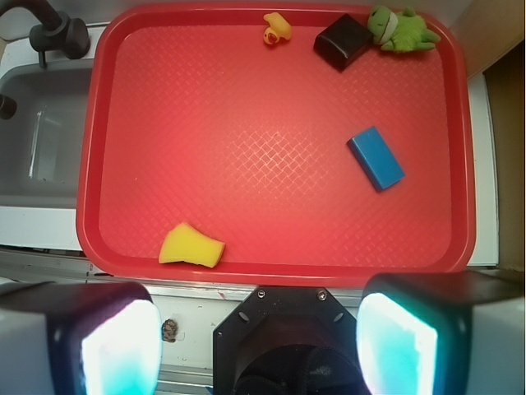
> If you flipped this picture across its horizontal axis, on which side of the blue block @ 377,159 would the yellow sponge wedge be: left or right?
Left
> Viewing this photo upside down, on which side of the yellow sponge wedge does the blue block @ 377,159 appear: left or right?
Left
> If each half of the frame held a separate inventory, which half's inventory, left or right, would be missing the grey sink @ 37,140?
Right
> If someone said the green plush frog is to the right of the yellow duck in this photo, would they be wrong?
No
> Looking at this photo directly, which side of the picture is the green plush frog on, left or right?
Right
